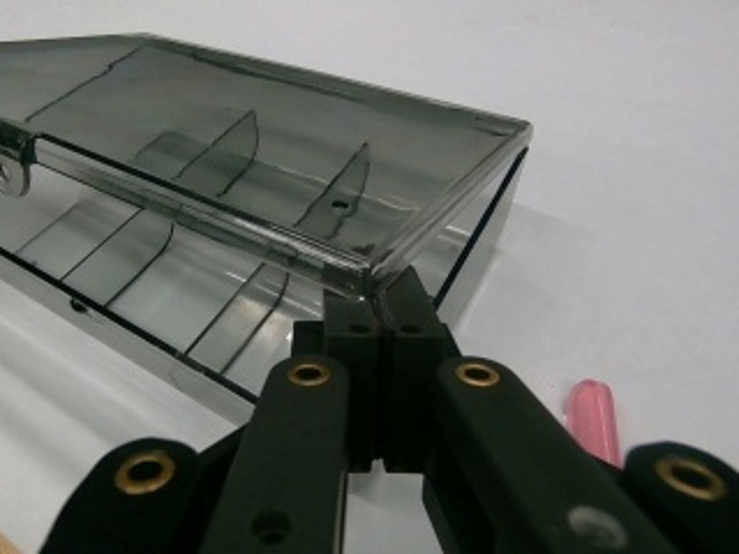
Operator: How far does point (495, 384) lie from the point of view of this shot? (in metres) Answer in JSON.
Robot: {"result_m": 0.071}
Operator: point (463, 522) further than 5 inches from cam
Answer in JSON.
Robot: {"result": false}
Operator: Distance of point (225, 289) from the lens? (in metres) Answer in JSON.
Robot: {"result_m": 0.191}
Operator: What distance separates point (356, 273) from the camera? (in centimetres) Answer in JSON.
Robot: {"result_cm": 8.9}
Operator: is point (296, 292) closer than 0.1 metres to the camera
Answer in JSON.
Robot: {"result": false}
